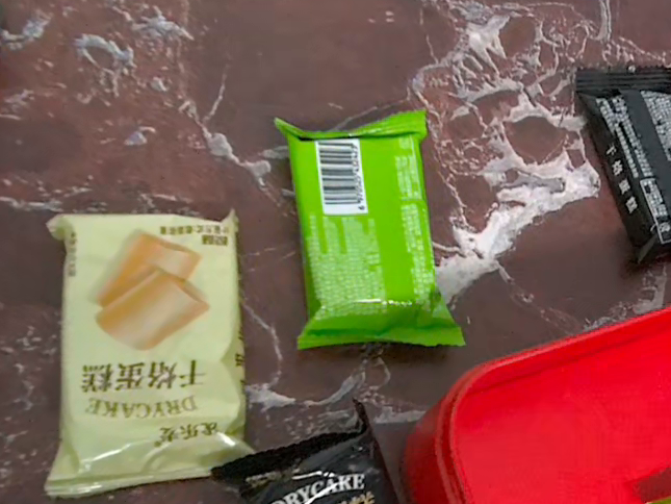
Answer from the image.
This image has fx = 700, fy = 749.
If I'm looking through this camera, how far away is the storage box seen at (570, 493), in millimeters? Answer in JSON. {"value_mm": 230}
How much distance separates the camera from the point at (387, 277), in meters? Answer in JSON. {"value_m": 0.239}
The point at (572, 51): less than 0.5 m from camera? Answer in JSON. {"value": true}
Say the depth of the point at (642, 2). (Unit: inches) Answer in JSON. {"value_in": 12.7}
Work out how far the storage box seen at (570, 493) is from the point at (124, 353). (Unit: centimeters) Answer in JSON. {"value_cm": 14.8}
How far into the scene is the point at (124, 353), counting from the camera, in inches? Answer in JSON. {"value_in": 8.7}
